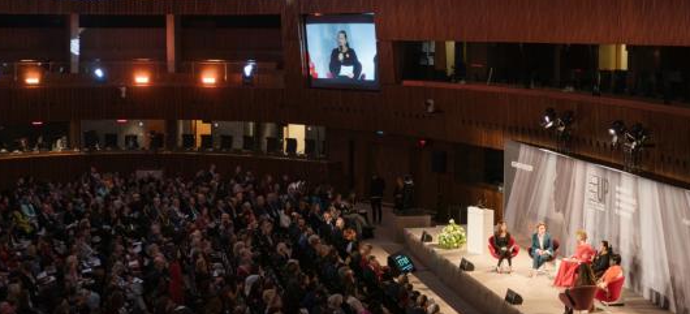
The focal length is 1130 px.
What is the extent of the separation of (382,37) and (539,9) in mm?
5160

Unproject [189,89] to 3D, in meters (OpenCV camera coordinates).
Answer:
(-3.59, -1.56, 25.91)

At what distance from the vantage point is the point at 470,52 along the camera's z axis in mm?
23124

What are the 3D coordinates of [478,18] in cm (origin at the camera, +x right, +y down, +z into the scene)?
(241, -249, 2028)

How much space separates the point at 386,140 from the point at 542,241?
8.83 m

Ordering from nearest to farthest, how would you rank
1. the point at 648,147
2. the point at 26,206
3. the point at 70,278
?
1. the point at 70,278
2. the point at 648,147
3. the point at 26,206

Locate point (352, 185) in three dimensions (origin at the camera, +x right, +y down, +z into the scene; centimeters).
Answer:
(16, 64, 2506)

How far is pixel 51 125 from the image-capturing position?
27047mm

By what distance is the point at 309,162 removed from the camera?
82.6 feet

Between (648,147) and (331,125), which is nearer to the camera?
(648,147)

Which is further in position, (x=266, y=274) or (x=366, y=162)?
(x=366, y=162)

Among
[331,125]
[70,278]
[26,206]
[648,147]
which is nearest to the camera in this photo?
[70,278]

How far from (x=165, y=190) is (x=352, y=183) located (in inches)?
242

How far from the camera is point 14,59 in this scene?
27.3 meters

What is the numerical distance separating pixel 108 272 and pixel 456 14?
987cm

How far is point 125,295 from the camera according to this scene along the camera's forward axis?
12.7 meters

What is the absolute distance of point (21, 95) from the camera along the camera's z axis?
24778 mm

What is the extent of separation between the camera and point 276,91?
2533 cm

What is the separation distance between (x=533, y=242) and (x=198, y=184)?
812 cm

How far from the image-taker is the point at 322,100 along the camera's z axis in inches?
970

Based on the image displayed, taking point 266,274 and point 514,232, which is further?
point 514,232

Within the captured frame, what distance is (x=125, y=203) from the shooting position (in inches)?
743

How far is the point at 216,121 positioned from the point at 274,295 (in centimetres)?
1563
